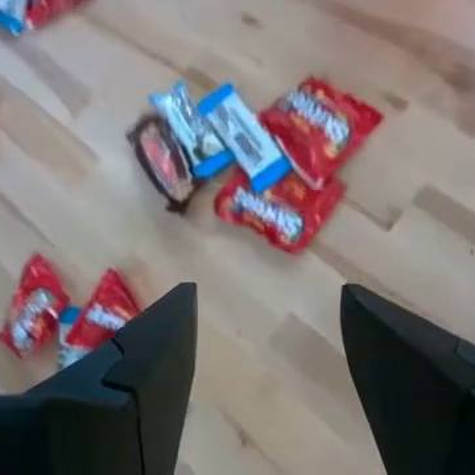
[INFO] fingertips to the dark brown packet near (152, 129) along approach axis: 26.8 centimeters
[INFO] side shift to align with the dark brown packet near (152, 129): Left 8.3 centimeters
